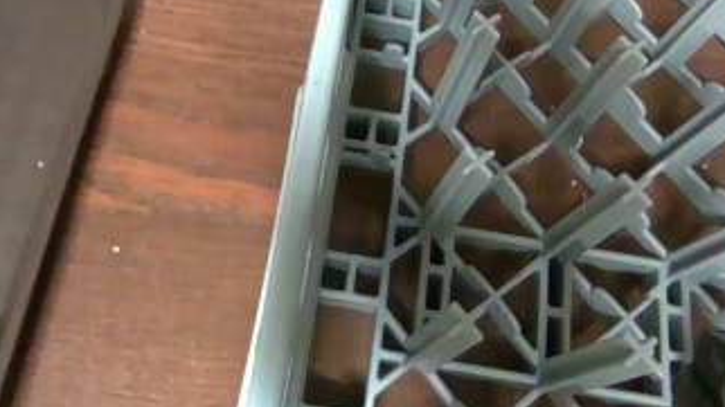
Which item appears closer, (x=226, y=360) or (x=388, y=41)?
(x=226, y=360)

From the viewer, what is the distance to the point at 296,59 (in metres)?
0.353

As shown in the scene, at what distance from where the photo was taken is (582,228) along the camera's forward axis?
29.5 cm

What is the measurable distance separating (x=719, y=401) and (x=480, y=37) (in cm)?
18.5

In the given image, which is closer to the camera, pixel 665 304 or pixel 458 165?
pixel 458 165

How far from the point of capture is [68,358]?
295 mm

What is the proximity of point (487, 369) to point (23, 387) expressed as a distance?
0.601 feet

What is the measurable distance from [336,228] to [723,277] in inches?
6.35

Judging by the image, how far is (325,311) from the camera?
30.1 cm

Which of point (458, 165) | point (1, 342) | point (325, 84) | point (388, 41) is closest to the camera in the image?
point (325, 84)

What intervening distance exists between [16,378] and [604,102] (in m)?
0.257

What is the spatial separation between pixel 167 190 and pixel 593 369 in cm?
18.7

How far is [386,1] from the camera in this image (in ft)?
1.139

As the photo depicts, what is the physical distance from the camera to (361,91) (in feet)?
1.094

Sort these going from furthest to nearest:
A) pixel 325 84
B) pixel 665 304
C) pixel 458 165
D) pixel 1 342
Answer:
pixel 665 304, pixel 1 342, pixel 458 165, pixel 325 84

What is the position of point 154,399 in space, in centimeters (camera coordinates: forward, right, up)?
(29.5, -8.4, -7.8)

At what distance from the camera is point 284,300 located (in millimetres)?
211

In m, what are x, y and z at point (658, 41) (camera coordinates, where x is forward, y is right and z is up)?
(0.354, 0.141, 0.078)

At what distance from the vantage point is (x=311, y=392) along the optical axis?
11.50 inches

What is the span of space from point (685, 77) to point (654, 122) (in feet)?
0.091

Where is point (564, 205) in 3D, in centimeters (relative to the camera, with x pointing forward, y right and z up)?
(33.1, 8.8, 0.0)

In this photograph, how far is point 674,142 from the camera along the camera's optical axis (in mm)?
328

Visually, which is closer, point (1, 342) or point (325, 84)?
point (325, 84)
